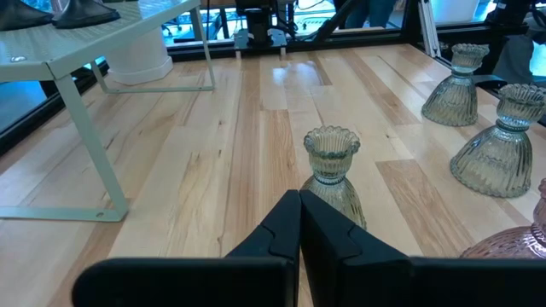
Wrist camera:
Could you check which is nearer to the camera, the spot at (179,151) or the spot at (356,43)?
spot at (179,151)
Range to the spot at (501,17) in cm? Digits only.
65.5
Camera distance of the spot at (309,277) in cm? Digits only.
8.8
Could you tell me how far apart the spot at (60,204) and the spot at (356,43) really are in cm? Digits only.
66.8
